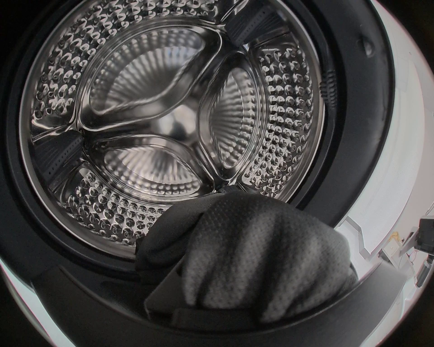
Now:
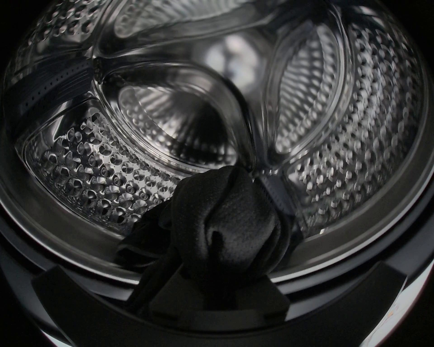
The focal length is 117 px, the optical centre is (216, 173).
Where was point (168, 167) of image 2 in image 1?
[152, 203]
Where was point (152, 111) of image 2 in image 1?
[129, 164]
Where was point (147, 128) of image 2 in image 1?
[128, 177]
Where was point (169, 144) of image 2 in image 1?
[147, 185]
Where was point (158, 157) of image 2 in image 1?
[141, 197]
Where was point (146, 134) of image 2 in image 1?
[128, 182]
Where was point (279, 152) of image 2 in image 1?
[229, 167]
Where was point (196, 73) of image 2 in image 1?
[154, 136]
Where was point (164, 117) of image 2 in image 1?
[139, 167]
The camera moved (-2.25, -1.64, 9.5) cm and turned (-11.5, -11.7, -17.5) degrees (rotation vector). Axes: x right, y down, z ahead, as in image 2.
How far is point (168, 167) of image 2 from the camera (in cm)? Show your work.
Match in image 1: (152, 203)
Lens distortion: too large to triangulate
Depth by eye ~ 26.1 cm
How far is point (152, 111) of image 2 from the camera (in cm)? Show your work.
Match in image 1: (129, 164)
Lens distortion: too large to triangulate
Depth by eye ~ 18.9 cm
